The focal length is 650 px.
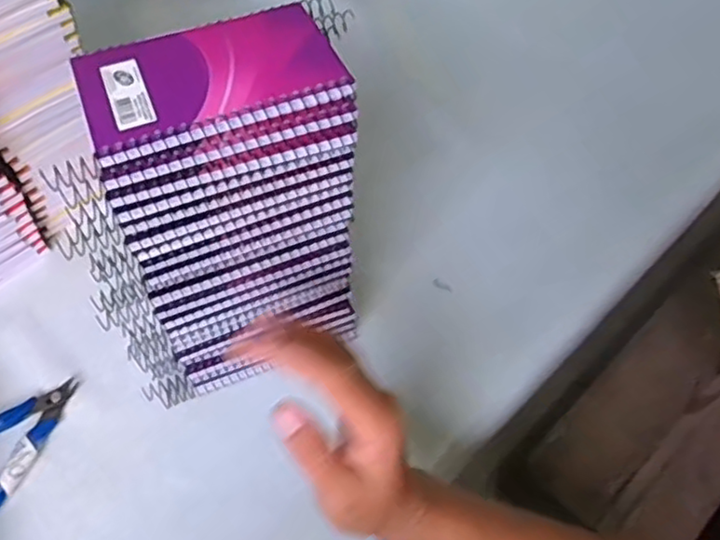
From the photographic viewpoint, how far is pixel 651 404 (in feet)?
3.955

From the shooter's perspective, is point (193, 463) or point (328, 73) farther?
point (193, 463)

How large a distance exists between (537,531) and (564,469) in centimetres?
75.0

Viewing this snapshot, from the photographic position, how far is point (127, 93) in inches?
12.39

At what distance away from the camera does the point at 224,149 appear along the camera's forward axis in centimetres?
31.3

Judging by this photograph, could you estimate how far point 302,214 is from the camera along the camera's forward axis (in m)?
0.378

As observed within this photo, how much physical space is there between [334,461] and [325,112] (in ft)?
0.567

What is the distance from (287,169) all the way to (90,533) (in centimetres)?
27.3

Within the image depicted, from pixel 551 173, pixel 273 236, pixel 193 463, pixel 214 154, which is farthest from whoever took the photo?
pixel 551 173

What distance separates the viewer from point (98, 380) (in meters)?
0.469

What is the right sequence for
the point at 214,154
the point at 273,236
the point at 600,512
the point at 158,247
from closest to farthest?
the point at 214,154 < the point at 158,247 < the point at 273,236 < the point at 600,512

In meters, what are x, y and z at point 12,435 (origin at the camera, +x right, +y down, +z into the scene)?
(-0.246, 0.118, 0.435)

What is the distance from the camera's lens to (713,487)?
1061mm

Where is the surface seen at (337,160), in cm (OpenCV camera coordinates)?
(-1.3, -5.8, 35.1)

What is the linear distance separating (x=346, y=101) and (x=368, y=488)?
193 millimetres

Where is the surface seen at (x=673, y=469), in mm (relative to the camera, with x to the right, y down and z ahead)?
(477, 308, 1080)

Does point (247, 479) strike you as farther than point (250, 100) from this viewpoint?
Yes

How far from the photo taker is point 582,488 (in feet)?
3.503

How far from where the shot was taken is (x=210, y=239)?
36.0cm

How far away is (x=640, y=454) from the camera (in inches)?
43.04

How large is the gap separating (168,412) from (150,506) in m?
0.065

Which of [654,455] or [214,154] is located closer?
[214,154]

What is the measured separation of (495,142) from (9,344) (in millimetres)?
655
